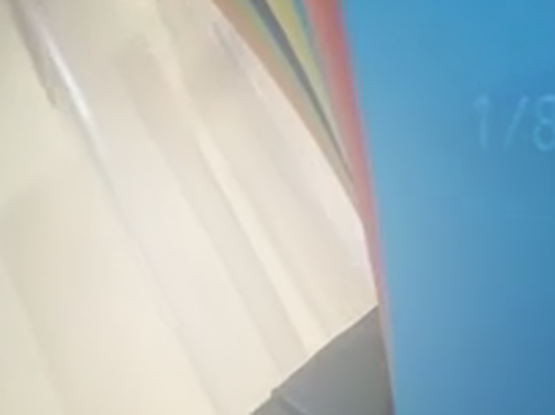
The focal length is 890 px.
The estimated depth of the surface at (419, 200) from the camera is 6 cm.
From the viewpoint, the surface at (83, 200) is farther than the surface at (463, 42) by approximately 28 cm.
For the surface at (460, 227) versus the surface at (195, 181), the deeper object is the surface at (195, 181).
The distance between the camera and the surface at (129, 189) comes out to 33 cm.
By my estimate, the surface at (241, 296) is 30 cm from the camera.
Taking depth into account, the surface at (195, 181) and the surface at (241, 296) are 4 cm apart.
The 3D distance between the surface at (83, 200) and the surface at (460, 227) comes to 29 cm.
